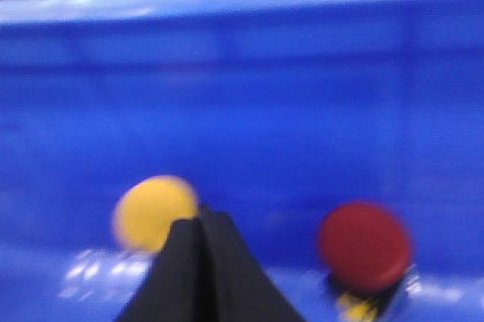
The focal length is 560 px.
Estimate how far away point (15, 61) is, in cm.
26.7
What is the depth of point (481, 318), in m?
0.278
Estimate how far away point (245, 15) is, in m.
0.220
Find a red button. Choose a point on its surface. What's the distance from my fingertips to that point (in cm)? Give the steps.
Where the fingertips would meet: pixel (206, 258), depth ≈ 11.7 cm
Red button: pixel (363, 243), depth ≈ 23.9 cm
Ahead = object depth - fingertip depth = 23.9 - 11.7 = 12.2 cm
Right of the fingertips ≈ 7.0 cm
Down from the fingertips ≈ 2.7 cm
Distance = √(ahead² + right² + down²) = √(12.2² + 7.0² + 2.7²) = 14.3 cm
